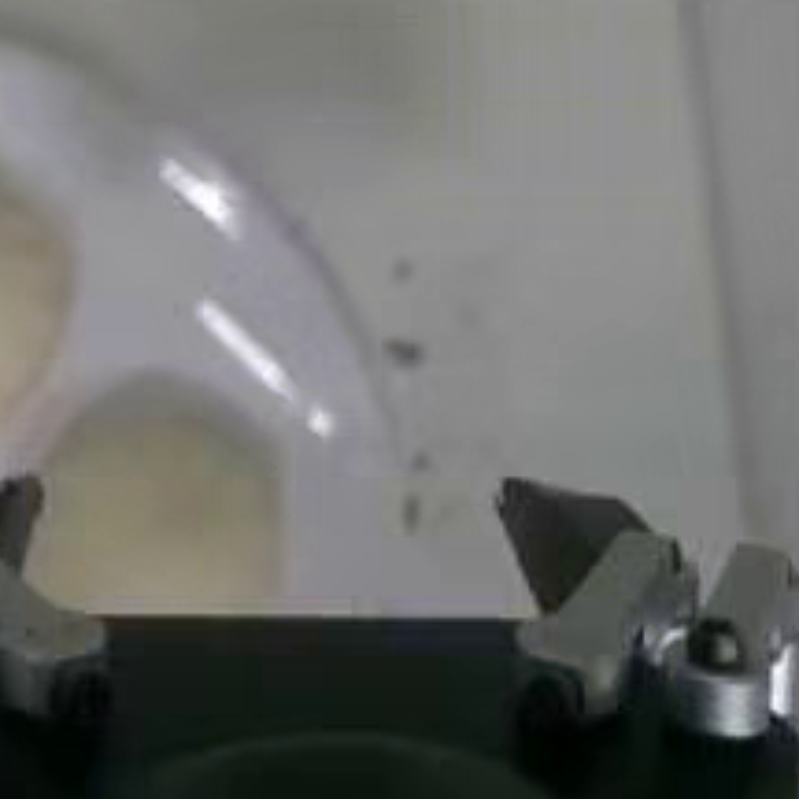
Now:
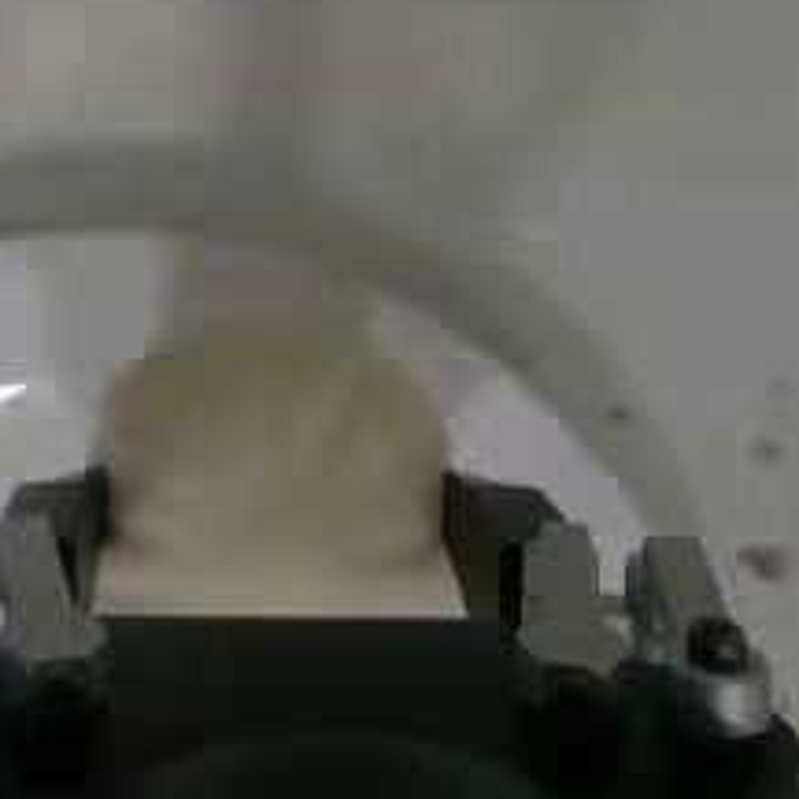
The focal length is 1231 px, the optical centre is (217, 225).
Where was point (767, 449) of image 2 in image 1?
[403, 269]
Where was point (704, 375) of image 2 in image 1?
[358, 215]
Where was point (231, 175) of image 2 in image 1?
[5, 36]
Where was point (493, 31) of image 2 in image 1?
out of view
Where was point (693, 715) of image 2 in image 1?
on the gripper
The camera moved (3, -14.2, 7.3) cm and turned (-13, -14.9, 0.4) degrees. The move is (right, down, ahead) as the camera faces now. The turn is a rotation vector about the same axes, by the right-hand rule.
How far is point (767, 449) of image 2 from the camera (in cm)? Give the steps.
Same point in image 1: (403, 269)
Lens distortion: small
Corrected for the turn = (403, 269) rotated by (13, 14.9, -0.4) degrees = (760, -25)
Parallax in y = -25 - 449 = -474 px
Pixels from centre = -25 - 225 = -250 px
Depth = (focal length * move down - pixels from centre * move ahead) / parallax = (1231 * (-14.2) - (-250) * 7.3) / (-474) = (-17480.2 - (-1825)) / (-474) = -15655.2 / (-474) = 33.0 cm
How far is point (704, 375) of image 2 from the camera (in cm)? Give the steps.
Same point in image 1: (358, 215)
Lens distortion: small
Corrected for the turn = (358, 215) rotated by (13, 14.9, -0.4) degrees = (710, -84)
Parallax in y = -84 - 375 = -459 px
Pixels from centre = -84 - 225 = -309 px
Depth = (focal length * move down - pixels from centre * move ahead) / parallax = (1231 * (-14.2) - (-309) * 7.3) / (-459) = (-17480.2 - (-2255.7)) / (-459) = -15224.5 / (-459) = 33.2 cm
